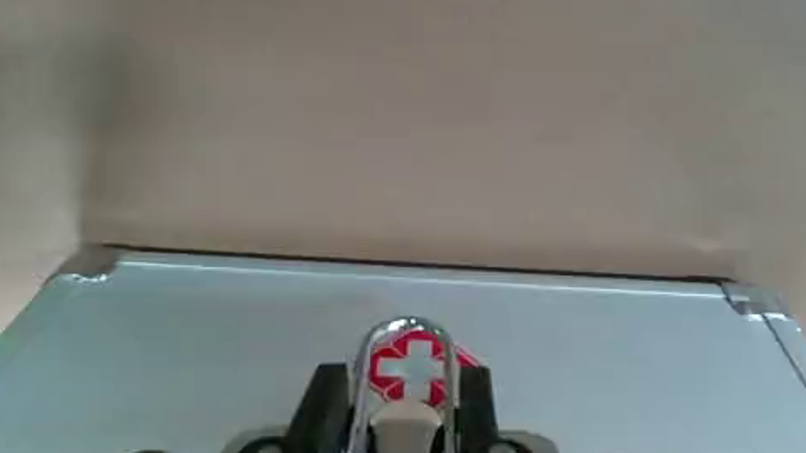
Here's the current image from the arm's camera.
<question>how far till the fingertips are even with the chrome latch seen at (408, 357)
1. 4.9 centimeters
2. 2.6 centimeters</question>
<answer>2</answer>
